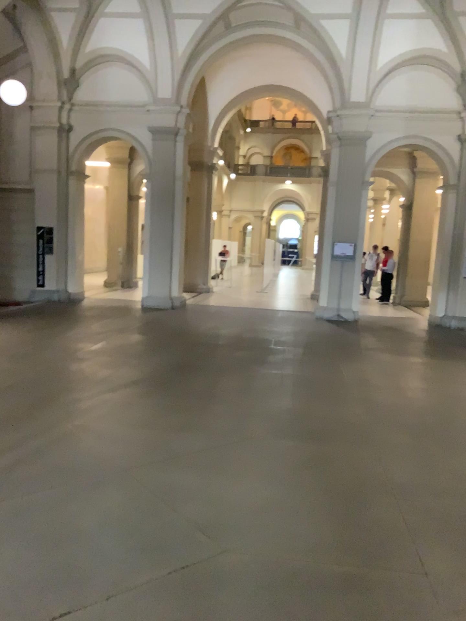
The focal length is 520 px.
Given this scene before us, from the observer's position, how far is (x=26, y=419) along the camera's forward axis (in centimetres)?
442

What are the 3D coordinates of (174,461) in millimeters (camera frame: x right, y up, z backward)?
(-417, -1143, -3793)

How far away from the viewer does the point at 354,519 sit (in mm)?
3102

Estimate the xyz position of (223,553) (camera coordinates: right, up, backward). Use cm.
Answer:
(-5, -129, -270)

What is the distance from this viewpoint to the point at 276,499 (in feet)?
10.8

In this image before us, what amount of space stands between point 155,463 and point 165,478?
24 centimetres

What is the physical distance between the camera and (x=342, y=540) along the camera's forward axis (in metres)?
2.87

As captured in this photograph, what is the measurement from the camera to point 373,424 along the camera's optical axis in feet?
15.7

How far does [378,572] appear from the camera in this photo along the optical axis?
261 cm

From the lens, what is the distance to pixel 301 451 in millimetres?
4098

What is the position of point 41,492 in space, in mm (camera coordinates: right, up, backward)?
(-1179, -1167, -3225)

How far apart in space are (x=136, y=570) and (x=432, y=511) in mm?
1848

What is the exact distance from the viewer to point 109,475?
11.5 ft

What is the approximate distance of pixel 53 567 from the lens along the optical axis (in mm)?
2512
